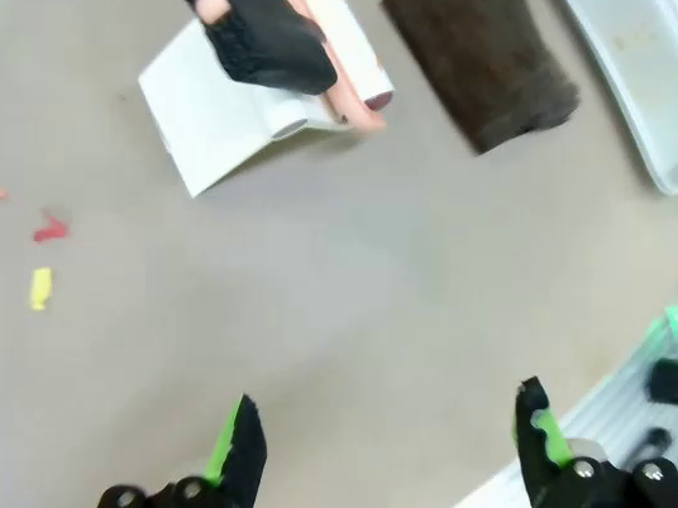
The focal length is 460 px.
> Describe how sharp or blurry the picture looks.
Somewhat soft and blurry
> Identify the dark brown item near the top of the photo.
It looks like a folded or rolled dark brown cloth.
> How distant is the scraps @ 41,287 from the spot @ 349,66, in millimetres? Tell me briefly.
Looks like 263 mm.
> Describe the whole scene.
A gripper with black and green fingers hangs over a plain greyish-beige surface. Near the top are a white item with a pinkish part and something black over it, a brown bundle, and a pale tray at the right. Small red and yellow pieces lie on the left, and a partly visible white ridged object is at the lower right.
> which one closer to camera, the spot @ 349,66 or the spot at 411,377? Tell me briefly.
The spot @ 349,66, I think.
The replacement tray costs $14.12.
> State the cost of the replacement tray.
$14.12
